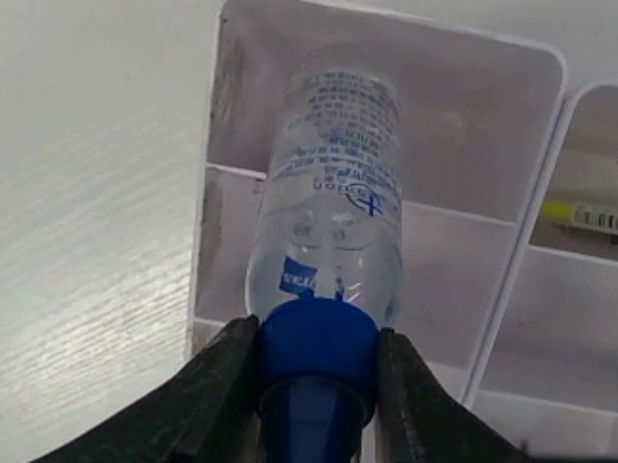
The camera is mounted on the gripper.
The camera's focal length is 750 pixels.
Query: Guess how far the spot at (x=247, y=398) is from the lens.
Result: roughly 4.9 inches
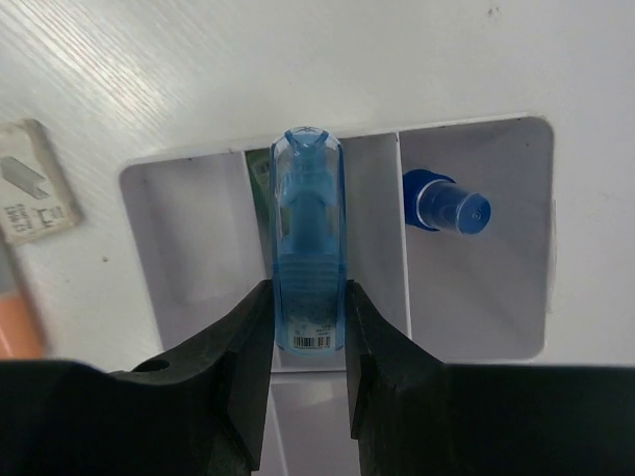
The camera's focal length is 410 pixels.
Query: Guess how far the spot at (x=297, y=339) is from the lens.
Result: roughly 5.5 inches
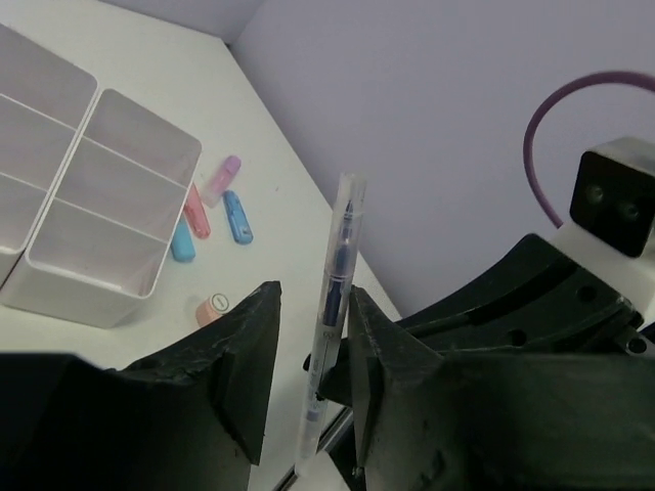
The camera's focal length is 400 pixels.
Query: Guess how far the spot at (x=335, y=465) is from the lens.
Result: roughly 18.2 inches
